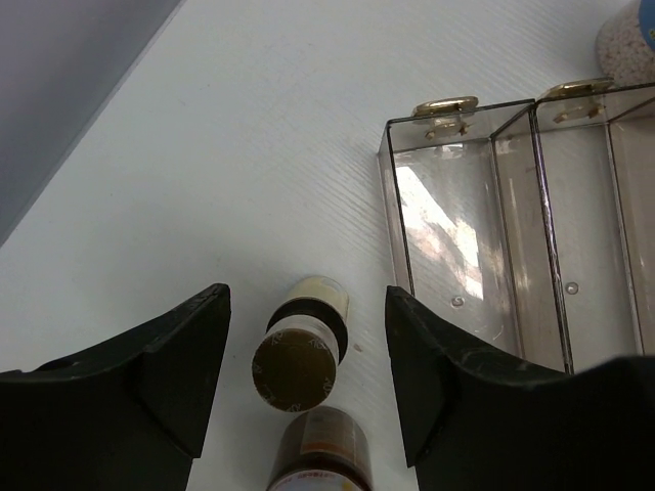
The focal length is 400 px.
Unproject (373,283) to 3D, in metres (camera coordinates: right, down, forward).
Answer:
(0.037, 0.024, 0.280)

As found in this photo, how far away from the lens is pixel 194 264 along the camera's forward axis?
0.939 ft

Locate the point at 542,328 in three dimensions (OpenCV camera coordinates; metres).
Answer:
(0.152, 0.054, 0.272)

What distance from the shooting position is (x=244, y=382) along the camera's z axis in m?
0.283

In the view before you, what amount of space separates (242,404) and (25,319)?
17.2 cm

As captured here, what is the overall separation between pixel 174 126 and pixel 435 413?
0.273m

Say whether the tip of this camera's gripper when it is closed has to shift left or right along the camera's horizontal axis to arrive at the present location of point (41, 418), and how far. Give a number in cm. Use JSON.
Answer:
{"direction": "left", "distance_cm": 3.1}

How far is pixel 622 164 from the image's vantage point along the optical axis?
271mm

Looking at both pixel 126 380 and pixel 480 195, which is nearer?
pixel 126 380

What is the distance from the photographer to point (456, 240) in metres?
0.277

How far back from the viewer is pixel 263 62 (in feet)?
0.940

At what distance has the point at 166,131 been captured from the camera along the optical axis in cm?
28.9

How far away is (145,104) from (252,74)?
0.266 feet

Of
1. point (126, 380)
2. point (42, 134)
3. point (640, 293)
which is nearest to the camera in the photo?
point (126, 380)

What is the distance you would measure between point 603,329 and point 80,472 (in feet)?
1.023

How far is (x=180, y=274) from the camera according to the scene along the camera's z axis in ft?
0.941

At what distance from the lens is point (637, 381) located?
0.035 m

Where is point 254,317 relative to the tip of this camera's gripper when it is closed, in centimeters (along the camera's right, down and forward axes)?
(-4.1, 3.1, 13.4)

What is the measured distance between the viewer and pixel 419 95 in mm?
280

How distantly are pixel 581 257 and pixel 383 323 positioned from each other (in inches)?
5.64

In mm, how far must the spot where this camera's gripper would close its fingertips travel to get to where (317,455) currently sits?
111

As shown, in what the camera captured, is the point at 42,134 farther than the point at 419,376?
Yes

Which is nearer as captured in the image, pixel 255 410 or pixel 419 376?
pixel 419 376

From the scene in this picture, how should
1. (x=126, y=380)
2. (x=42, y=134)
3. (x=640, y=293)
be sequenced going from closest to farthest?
(x=126, y=380) → (x=640, y=293) → (x=42, y=134)

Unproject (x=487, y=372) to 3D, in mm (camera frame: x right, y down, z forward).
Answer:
(29, 22, 70)

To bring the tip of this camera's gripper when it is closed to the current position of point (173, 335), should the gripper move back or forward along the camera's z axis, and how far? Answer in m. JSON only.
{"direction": "back", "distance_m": 0.055}

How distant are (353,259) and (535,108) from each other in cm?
14.1
